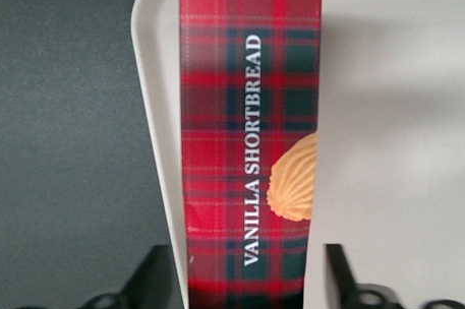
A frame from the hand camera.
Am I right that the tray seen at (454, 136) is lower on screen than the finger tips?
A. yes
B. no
B. no
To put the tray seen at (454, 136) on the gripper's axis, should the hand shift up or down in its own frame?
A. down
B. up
B. up
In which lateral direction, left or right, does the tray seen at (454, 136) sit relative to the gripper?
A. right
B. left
A. right
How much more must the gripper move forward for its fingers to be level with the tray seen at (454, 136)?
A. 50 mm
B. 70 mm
B. 70 mm
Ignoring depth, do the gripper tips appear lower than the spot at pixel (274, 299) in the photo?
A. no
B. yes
A. no
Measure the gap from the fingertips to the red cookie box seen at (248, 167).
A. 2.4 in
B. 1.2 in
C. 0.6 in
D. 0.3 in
A. 2.4 in
